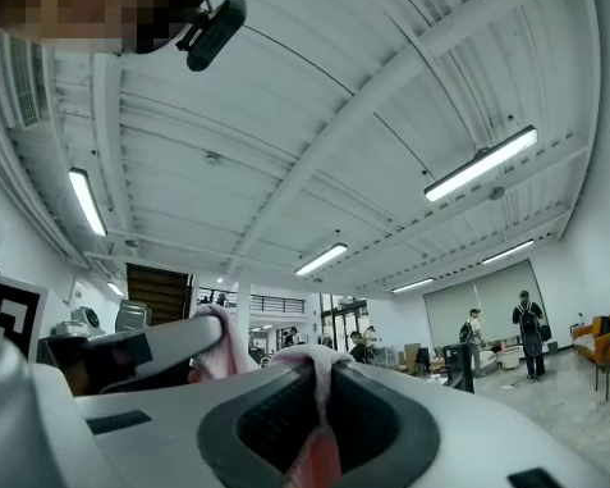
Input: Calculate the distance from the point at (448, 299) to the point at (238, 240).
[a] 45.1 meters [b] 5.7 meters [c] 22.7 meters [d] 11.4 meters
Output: [b]
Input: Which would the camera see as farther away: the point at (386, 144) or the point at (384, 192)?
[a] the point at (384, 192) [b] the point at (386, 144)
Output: [a]
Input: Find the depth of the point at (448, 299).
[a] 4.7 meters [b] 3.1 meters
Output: [a]
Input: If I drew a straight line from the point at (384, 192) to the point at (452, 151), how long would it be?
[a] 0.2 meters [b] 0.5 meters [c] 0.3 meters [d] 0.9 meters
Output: [d]
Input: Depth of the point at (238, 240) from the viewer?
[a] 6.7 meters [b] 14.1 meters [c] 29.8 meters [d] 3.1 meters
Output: [d]
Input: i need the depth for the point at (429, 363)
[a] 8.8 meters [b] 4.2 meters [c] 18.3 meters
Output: [b]
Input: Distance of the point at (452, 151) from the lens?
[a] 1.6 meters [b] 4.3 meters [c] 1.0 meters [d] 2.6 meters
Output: [a]
